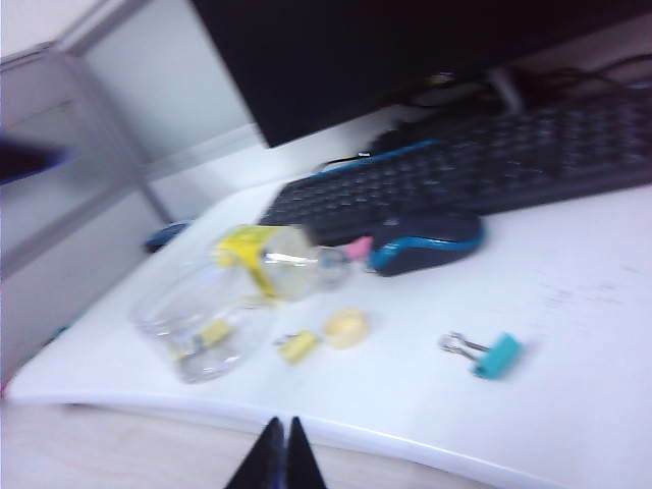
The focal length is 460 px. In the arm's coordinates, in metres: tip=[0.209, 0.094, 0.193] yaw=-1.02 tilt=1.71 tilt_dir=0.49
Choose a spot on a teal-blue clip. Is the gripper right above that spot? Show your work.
Teal-blue clip: at (496, 359)
Going straight down, the gripper lands: below the image
Offset right in the image ≈ 0.052 m
Offset up in the image ≈ 0.130 m
Image right, in the arm's axes = (cos(yaw), sin(yaw)) = (cos(-1.02), sin(-1.02)) = (0.523, -0.852)
Image up, in the arm's axes = (-sin(yaw), cos(yaw)) = (0.852, 0.523)
Move = offset right × image right + offset up × image up = 0.052 × (0.523, -0.852) + 0.130 × (0.852, 0.523) = (0.138, 0.024) m
Target = tip + move = (0.209, 0.094) + (0.138, 0.024) = (0.347, 0.118) m
Distance to move = √(0.138² + 0.024²) = 0.140 m
Lined up (within 0.02 m)? 0.140 ≥ 0.02, so no
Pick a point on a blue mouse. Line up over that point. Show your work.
Blue mouse: at (413, 241)
Going straight down, the gripper lands: below the image
Offset right in the image ≈ 0.034 m
Offset up in the image ≈ 0.254 m
Image right, in the arm's axes = (cos(yaw), sin(yaw)) = (cos(-1.02), sin(-1.02)) = (0.523, -0.852)
Image up, in the arm's axes = (-sin(yaw), cos(yaw)) = (0.852, 0.523)
Move = offset right × image right + offset up × image up = 0.034 × (0.523, -0.852) + 0.254 × (0.852, 0.523) = (0.234, 0.104) m
Target = tip + move = (0.209, 0.094) + (0.234, 0.104) = (0.443, 0.198) m
Distance to move = √(0.234² + 0.104²) = 0.256 m
Already lined up (within 0.02 m)? 0.256 ≥ 0.02, so no
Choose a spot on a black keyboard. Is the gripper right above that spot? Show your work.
Black keyboard: at (576, 148)
Going straight down, the gripper lands: below the image
Offset right in the image ≈ 0.177 m
Offset up in the image ≈ 0.297 m
Image right, in the arm's axes = (cos(yaw), sin(yaw)) = (cos(-1.02), sin(-1.02)) = (0.523, -0.852)
Image up, in the arm's axes = (-sin(yaw), cos(yaw)) = (0.852, 0.523)
Move = offset right × image right + offset up × image up = 0.177 × (0.523, -0.852) + 0.297 × (0.852, 0.523) = (0.346, 0.005) m
Target = tip + move = (0.209, 0.094) + (0.346, 0.005) = (0.555, 0.099) m
Distance to move = √(0.346² + 0.005²) = 0.346 m
Lined up (within 0.02 m)? 0.346 ≥ 0.02, so no
